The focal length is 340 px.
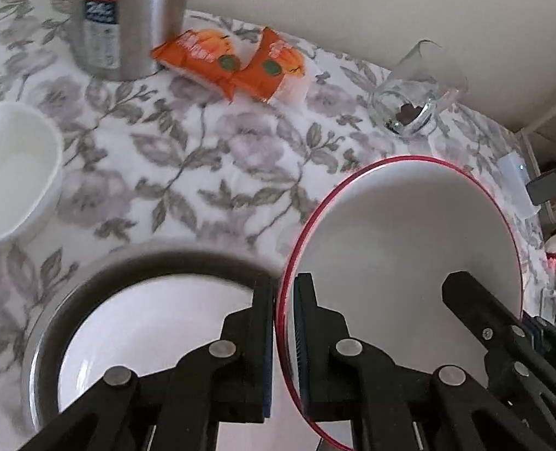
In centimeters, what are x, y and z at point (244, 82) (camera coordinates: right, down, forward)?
(-3.4, -14.3, 31.4)

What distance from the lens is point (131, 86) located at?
0.302m

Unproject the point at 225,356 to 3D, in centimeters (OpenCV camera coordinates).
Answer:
(-1.3, 3.3, 8.0)

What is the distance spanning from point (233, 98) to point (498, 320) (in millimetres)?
315

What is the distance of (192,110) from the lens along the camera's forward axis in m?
0.316

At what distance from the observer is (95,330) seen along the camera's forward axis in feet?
0.600

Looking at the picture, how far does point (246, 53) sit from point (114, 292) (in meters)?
0.272

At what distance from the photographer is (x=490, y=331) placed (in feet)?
0.375

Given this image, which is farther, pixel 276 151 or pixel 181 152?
pixel 276 151

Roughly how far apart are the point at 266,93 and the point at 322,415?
31.1cm

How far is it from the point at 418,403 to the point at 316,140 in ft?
1.030

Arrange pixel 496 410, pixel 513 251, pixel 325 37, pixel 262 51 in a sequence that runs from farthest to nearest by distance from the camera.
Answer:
1. pixel 325 37
2. pixel 262 51
3. pixel 513 251
4. pixel 496 410

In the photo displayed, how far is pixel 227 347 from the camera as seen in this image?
8.3 cm

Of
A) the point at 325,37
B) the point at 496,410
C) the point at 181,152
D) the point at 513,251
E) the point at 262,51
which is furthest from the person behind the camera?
the point at 325,37

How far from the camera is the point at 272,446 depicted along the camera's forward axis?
207 millimetres

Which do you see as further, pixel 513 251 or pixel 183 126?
pixel 183 126

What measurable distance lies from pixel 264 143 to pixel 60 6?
338 mm

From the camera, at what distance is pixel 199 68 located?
0.983 feet

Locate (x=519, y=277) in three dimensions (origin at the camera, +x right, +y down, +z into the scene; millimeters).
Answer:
(107, 25, 120)

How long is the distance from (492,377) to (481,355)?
38mm

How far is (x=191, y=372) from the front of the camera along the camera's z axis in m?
0.073

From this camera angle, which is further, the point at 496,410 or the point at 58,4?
the point at 58,4

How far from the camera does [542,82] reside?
0.456 metres
